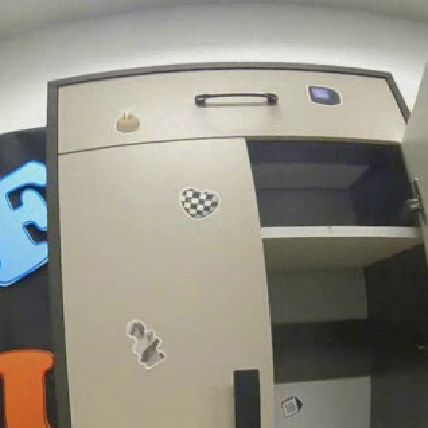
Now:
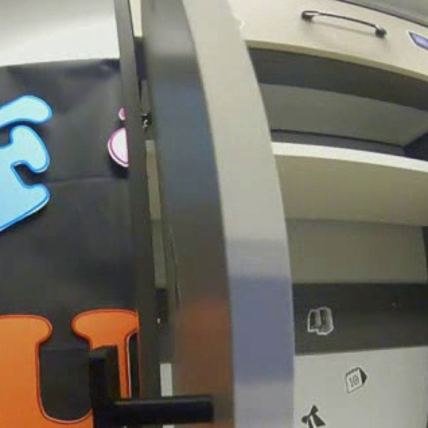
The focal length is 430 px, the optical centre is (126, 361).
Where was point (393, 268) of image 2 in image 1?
[341, 306]
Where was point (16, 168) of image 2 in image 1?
[26, 227]
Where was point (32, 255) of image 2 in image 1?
[41, 300]
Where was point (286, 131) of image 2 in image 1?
hidden
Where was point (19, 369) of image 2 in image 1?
[30, 392]
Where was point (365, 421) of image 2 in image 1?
out of view
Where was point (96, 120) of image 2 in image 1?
hidden
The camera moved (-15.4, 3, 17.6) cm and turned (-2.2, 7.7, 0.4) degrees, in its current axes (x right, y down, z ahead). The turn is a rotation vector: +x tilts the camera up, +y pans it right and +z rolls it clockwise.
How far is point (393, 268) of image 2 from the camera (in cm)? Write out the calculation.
Same point in image 1: (341, 306)
Lens distortion: too large to triangulate
Depth by eye ~ 57.3 cm
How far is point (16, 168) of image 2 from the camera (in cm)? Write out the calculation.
Same point in image 1: (26, 227)
Lens distortion: too large to triangulate
Depth by eye ~ 75.1 cm
